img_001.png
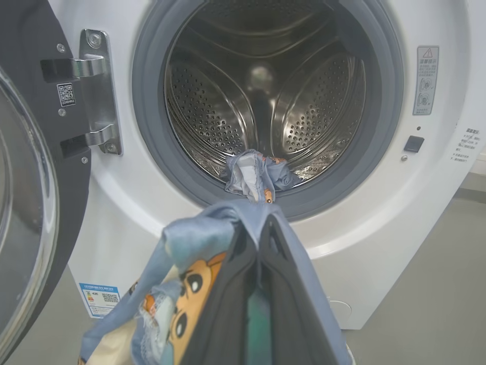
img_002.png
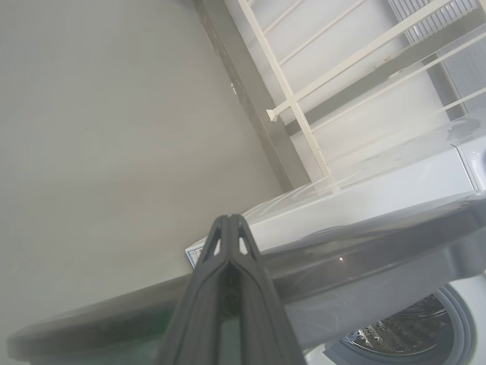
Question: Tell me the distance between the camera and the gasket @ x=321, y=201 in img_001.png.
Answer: Approximately 34.8 centimeters.

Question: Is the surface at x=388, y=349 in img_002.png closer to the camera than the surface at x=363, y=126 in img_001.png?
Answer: No.

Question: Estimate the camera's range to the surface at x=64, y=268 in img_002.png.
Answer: Approximately 48.0 centimeters.

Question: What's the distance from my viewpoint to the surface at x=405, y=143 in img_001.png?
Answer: Approximately 29.9 centimeters.

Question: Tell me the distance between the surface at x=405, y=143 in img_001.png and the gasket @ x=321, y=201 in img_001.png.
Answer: Approximately 13.6 centimeters.

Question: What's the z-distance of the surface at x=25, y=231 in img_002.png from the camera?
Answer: Approximately 45.2 centimeters.

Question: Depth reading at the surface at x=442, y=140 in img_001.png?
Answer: Approximately 28.5 centimeters.

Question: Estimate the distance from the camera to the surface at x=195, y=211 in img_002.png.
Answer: Approximately 76.6 centimeters.

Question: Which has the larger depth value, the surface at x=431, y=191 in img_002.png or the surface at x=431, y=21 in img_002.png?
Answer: The surface at x=431, y=21 in img_002.png.

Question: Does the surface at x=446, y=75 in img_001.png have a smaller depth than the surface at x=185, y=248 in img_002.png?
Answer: Yes.

